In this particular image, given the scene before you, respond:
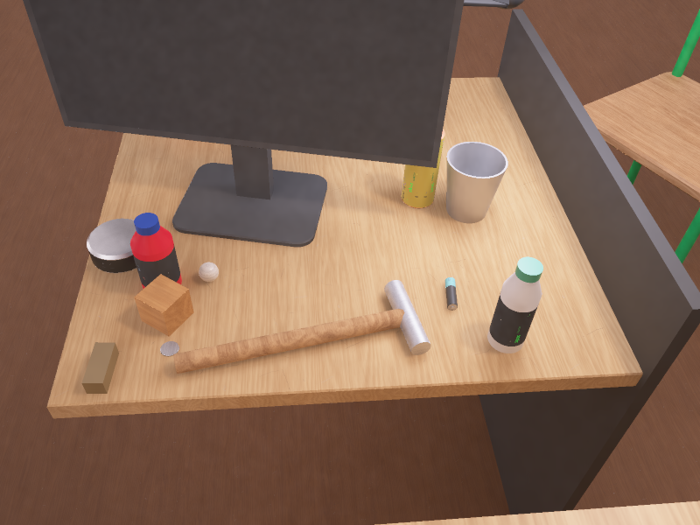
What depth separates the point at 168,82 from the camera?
871 millimetres

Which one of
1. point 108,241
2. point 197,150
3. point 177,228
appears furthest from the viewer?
point 197,150

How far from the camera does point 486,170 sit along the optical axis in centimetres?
100.0

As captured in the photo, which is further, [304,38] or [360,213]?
[360,213]

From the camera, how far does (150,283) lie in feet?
2.706

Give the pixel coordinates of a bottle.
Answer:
(154, 250)

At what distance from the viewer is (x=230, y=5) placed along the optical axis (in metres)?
0.781

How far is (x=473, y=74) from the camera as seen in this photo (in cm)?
266.0

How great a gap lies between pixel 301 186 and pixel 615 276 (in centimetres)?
49.3

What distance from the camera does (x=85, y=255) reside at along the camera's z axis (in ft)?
6.063

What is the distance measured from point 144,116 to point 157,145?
8.01 inches

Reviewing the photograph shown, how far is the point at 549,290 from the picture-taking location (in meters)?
0.907

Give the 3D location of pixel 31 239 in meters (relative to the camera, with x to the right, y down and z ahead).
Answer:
(-0.946, -0.069, 1.888)

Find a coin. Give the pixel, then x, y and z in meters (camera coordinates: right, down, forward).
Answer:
[169, 348], at (-0.230, 0.110, 0.811)

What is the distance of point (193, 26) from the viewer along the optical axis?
0.807 meters

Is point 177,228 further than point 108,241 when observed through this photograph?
Yes

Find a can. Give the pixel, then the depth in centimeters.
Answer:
[112, 246], 88.9 centimeters

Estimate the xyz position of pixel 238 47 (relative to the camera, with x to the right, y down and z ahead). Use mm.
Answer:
(-144, -276, 819)

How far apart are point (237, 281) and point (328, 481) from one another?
0.682 metres

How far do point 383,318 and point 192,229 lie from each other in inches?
12.99
